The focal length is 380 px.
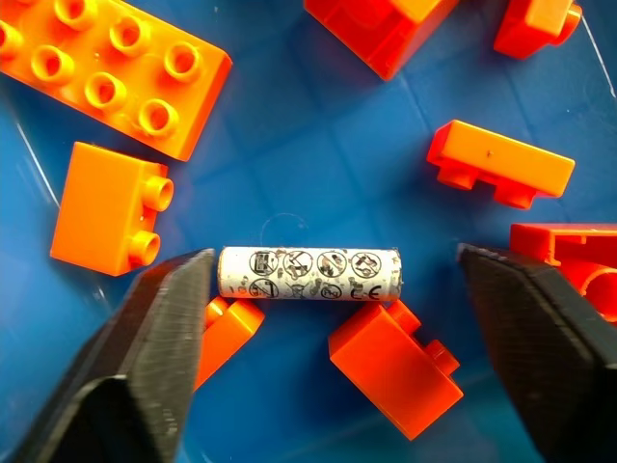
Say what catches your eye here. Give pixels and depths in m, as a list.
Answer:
- silver-grey battery [308,275]: 0.097 m

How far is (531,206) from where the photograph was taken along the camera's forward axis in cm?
10.5

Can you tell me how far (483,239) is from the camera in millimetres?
106

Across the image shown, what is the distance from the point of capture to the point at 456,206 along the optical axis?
10.6 centimetres

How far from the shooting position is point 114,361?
0.190 ft

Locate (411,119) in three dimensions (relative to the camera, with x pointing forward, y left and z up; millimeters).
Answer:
(105, -30, 31)

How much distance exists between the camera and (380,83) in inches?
4.10

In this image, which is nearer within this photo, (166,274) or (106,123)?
(166,274)

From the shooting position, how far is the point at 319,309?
0.110 metres

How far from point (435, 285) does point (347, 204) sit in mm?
34

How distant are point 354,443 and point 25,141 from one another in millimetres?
129

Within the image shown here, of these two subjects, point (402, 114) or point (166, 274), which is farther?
point (402, 114)

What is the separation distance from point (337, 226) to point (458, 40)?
0.195ft

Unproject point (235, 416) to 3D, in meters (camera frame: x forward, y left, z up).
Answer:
(0.112, 0.020, -0.055)

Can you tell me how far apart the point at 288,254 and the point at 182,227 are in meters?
0.033

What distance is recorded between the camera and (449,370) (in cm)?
9.8

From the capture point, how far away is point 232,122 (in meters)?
0.107
